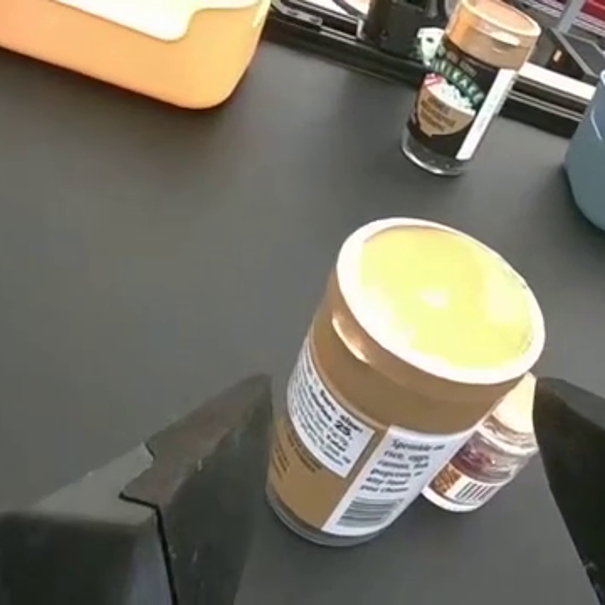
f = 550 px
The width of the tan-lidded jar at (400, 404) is 5.3 cm.
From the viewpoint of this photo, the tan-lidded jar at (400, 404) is 13.2 cm away.
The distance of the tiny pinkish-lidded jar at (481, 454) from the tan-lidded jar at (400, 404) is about 7.9 cm.
